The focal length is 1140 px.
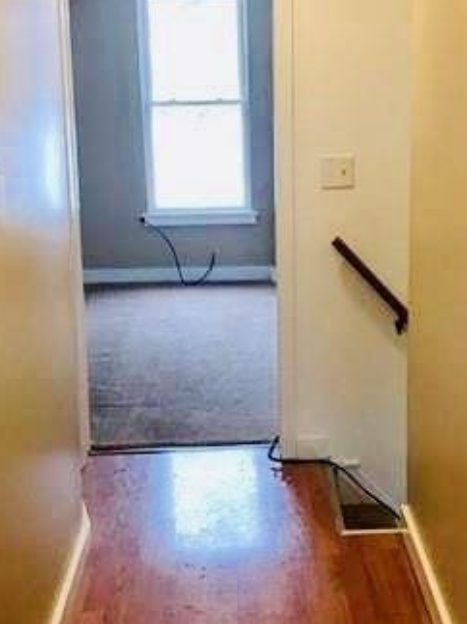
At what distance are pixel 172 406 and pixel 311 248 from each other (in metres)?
1.25

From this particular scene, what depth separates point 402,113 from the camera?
13.2 ft

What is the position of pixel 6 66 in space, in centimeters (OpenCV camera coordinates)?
(-49, -53, 250)

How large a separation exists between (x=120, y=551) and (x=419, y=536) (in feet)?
3.06

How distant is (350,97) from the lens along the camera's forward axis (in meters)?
4.01

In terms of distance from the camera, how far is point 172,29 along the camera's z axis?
7.40 metres

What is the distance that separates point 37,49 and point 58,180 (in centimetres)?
47

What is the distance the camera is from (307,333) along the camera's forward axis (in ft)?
13.8

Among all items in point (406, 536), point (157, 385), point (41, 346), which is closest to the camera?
point (41, 346)

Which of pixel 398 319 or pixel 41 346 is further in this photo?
pixel 398 319

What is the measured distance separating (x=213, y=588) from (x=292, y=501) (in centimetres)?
68

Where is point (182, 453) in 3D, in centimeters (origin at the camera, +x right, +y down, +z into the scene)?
(-20, 55, 441)

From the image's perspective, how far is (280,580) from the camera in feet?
11.0

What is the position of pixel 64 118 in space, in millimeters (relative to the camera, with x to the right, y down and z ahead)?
(-536, -613, 3641)

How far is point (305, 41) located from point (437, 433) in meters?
1.61

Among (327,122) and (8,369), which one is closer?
(8,369)

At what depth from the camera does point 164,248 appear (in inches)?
305

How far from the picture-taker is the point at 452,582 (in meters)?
2.85

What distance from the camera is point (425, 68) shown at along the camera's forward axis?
3011mm

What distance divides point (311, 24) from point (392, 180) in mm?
618

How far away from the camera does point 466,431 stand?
2.58 m

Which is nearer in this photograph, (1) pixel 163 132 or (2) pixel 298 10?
(2) pixel 298 10

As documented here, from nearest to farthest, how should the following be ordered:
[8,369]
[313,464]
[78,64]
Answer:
[8,369] → [313,464] → [78,64]
